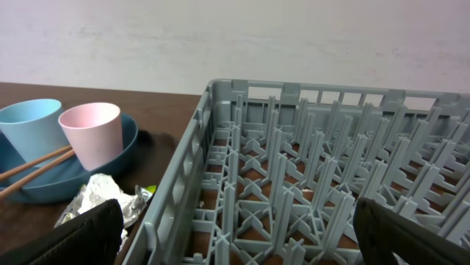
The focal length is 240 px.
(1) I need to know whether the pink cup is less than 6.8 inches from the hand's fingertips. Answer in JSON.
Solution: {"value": false}
